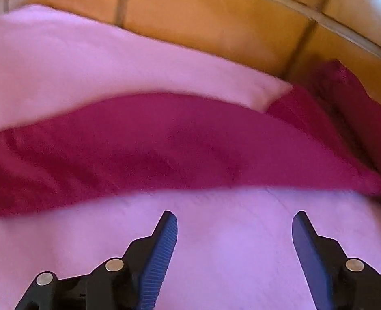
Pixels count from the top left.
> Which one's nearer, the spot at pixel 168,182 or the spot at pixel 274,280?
spot at pixel 274,280
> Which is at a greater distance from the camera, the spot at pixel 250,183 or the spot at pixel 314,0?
spot at pixel 314,0
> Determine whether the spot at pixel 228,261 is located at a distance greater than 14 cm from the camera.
yep
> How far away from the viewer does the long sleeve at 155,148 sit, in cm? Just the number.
23.2
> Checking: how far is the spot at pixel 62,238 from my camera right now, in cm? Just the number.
16.6
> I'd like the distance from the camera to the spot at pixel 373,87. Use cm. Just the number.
45.2
